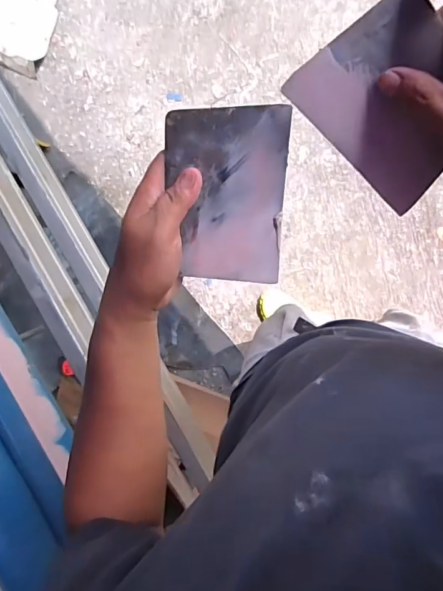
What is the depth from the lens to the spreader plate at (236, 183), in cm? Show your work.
Edge pixels: (228, 107), (228, 280)
True span across the line of sight ≈ 14.1 cm
Span in the image = 280 - 107 = 173 px
Focal length ≈ 410 px
Depth = focal length × true span / span in the image = 410 × 14.1 / 173 = 33.4 cm
